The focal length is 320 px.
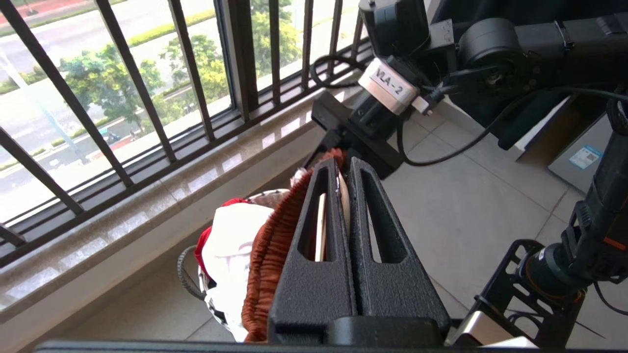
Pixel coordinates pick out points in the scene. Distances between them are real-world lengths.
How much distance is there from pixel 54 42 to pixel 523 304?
3.363 ft

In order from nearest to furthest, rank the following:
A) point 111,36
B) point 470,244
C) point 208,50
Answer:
point 111,36, point 208,50, point 470,244

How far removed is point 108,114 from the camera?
30.04 inches

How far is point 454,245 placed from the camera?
1.151 meters

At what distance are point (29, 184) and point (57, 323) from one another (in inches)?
16.42

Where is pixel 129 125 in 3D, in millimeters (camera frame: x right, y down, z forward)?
(-478, -150, 821)

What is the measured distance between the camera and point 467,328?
553mm

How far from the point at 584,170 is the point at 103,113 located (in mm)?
1663

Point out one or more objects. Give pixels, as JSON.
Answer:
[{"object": "garment", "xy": [267, 255]}, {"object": "hanger", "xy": [321, 221]}]

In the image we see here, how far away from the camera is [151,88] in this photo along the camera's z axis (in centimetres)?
79.2

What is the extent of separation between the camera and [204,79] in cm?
90.2

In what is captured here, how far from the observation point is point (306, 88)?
1.104 metres

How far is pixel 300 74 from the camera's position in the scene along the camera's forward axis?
1.132 metres

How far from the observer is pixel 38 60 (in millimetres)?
580

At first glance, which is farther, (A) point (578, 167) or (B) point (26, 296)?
(A) point (578, 167)

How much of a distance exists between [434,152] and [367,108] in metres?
1.210

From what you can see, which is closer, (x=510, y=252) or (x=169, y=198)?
(x=510, y=252)

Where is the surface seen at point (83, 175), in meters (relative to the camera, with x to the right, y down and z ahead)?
(-0.601, -0.020, 0.822)
